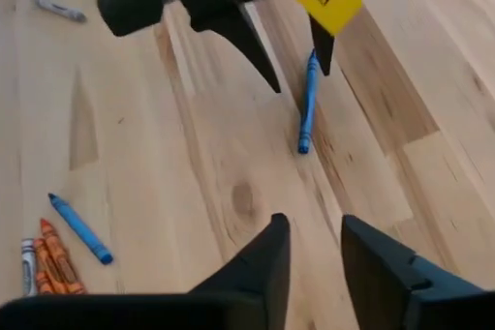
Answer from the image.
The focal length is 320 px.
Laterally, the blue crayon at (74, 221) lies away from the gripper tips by 192mm left.
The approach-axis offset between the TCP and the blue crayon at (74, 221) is 134mm.
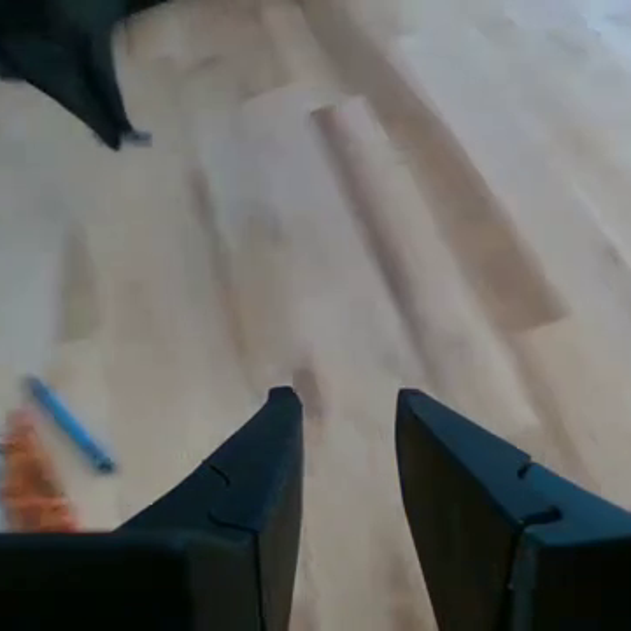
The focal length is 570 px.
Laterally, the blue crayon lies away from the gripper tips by 175mm left.
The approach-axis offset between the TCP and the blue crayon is 217mm.
